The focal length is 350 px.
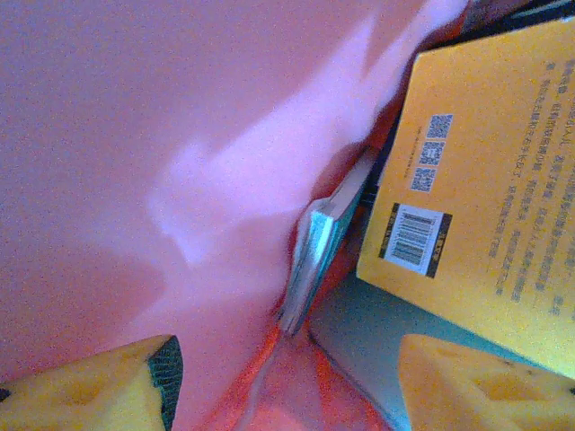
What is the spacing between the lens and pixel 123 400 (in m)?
0.064

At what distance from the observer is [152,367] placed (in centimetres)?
7.6

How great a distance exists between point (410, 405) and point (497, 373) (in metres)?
0.025

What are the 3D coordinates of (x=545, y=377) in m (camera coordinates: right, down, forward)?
(0.049, 0.030, 0.067)

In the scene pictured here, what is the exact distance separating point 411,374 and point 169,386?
59mm

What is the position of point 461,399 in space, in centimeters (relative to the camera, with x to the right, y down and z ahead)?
(3.1, 3.2, 6.2)

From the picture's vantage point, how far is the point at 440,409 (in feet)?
0.230

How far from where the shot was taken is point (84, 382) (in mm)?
71

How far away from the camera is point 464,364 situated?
73mm

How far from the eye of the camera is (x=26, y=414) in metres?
0.058

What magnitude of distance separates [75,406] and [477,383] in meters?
0.075

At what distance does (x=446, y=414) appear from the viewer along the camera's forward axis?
68 millimetres

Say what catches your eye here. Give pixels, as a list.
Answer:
- thin teal-edged booklet [319,251]
- barcode [413,240]

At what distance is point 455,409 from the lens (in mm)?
64

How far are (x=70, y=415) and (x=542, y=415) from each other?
0.253 feet
